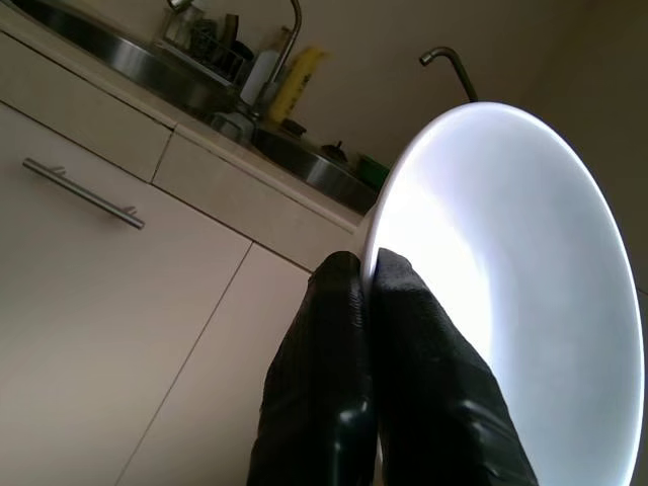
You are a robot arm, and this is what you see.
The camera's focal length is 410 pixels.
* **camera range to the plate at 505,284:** 17.0cm.
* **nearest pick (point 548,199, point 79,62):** Point 548,199.
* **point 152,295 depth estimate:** 54.6cm.
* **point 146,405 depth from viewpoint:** 61.6cm.
